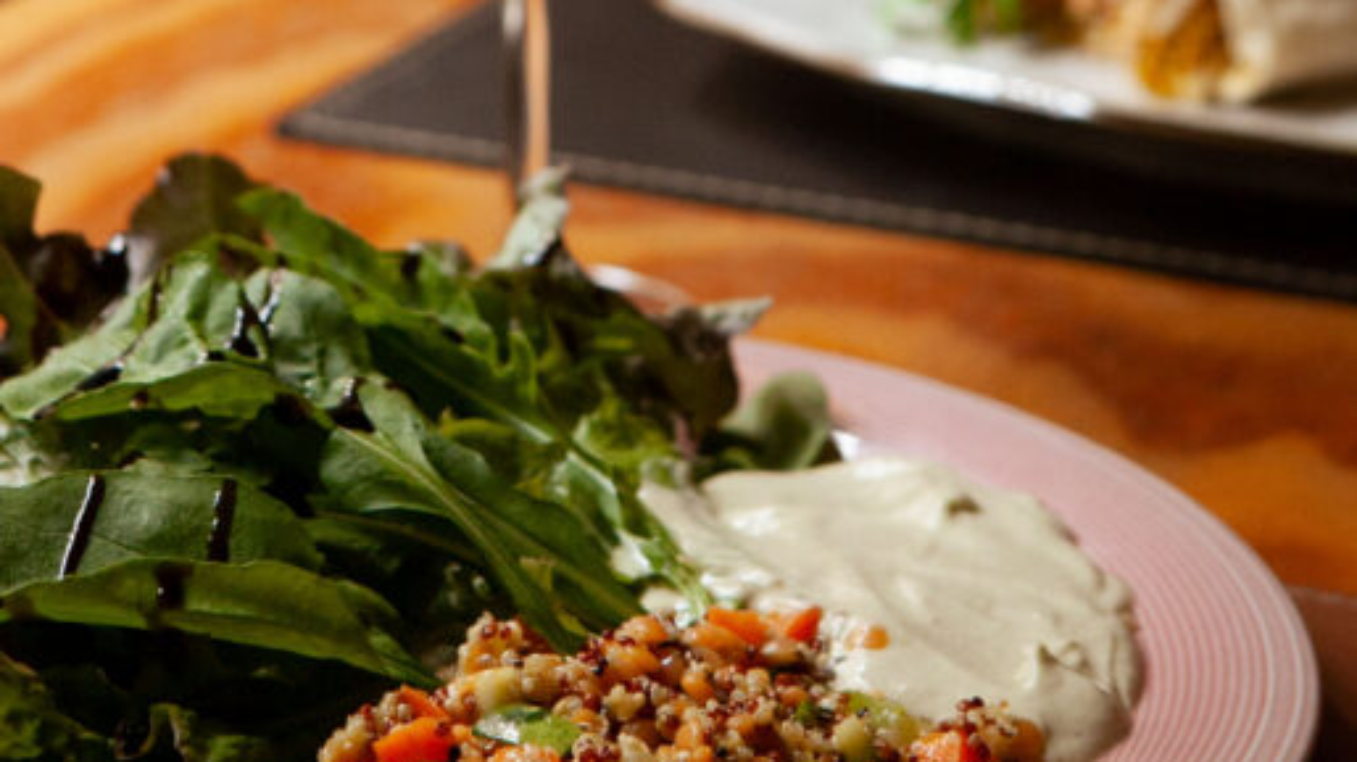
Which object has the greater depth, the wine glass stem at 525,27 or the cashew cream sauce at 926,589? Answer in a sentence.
Out of the wine glass stem at 525,27 and the cashew cream sauce at 926,589, the one further from the camera is the wine glass stem.
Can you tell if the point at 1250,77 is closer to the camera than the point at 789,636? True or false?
False.
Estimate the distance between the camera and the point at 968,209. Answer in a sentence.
As far as I can tell, the point at 968,209 is 1002 millimetres from the camera.
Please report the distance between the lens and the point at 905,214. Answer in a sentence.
The point at 905,214 sits 998 millimetres from the camera.
